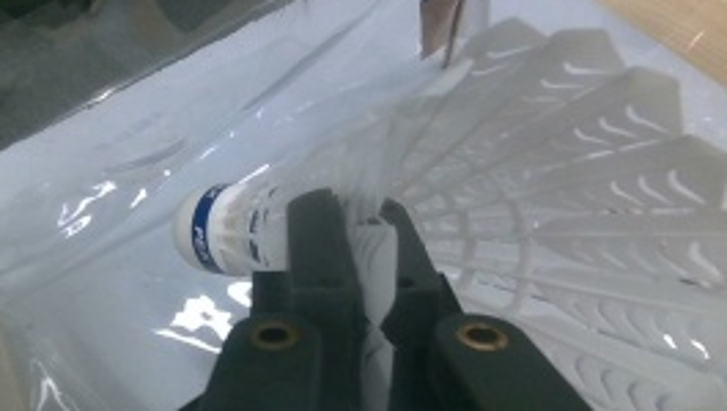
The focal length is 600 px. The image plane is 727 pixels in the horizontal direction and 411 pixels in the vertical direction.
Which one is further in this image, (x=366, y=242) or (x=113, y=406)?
(x=113, y=406)

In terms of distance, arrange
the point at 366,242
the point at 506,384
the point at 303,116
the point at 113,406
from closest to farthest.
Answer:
1. the point at 506,384
2. the point at 366,242
3. the point at 113,406
4. the point at 303,116

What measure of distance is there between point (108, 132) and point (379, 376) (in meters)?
0.243

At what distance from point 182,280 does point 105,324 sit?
0.113 feet

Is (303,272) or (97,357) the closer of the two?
(303,272)

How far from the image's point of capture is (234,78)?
300mm

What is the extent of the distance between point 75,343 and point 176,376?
43 mm

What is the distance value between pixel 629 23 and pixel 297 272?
0.300 m

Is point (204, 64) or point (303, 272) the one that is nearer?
point (303, 272)

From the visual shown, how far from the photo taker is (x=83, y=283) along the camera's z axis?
9.21 inches

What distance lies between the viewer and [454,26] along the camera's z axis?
27.3 centimetres

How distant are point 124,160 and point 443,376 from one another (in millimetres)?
235

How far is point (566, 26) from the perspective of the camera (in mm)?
320

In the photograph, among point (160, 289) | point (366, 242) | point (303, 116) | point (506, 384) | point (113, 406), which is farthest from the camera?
point (303, 116)

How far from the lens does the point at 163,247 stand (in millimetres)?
244

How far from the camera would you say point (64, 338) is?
22.0 cm

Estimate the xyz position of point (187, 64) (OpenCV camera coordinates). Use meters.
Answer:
(-0.094, -0.075, 0.308)

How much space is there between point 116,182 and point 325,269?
0.206m

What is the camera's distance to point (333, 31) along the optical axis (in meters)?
0.315

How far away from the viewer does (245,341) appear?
6.8cm

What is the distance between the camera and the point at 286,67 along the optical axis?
30.2cm

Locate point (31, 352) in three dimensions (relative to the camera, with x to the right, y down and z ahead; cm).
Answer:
(-12.7, 5.6, 21.3)

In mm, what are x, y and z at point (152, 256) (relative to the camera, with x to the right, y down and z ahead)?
(-89, 21, 242)
